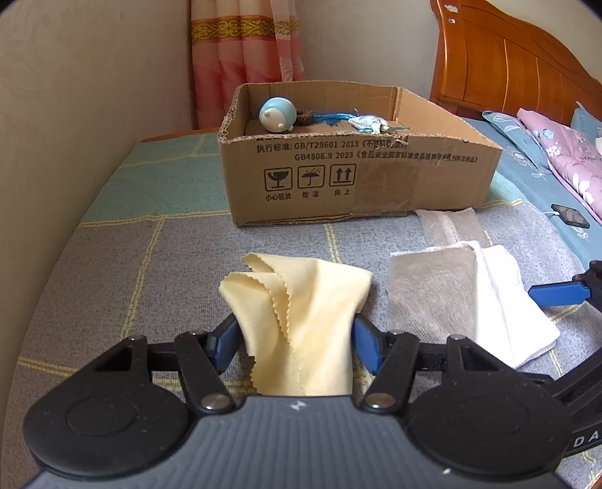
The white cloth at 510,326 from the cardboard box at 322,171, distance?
17.5 cm.
